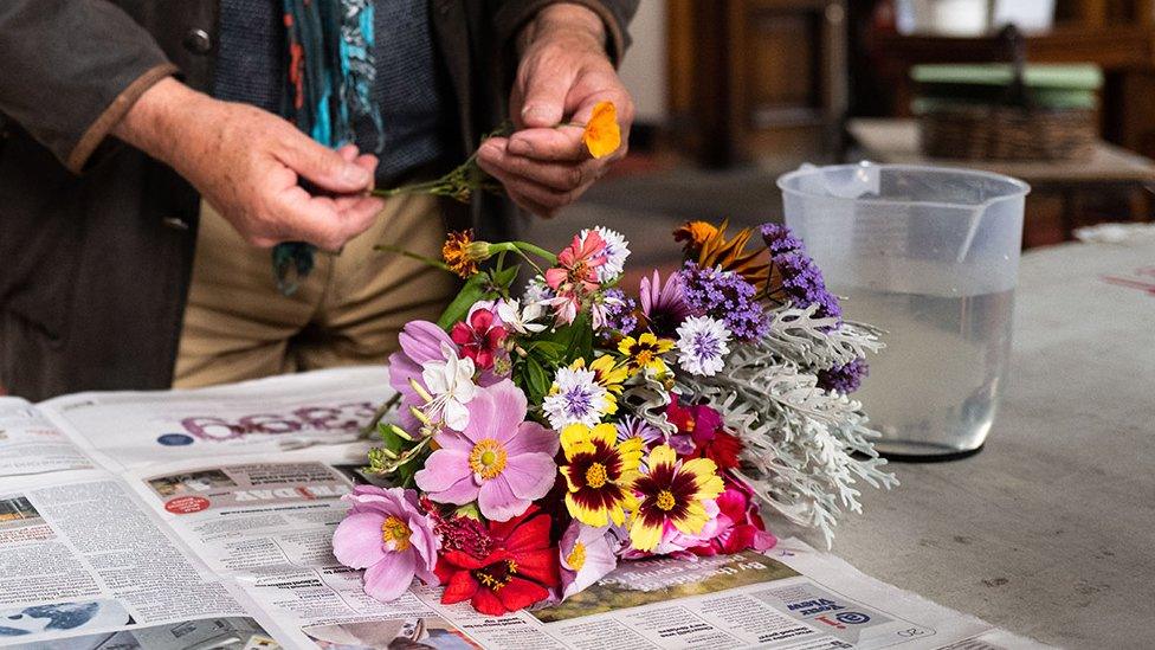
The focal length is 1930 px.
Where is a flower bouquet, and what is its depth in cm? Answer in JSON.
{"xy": [608, 416], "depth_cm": 115.4}
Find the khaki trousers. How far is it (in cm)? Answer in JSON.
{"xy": [317, 307], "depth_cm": 174.4}
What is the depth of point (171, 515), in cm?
121.8
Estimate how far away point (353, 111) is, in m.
1.638
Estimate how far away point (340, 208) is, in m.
1.476
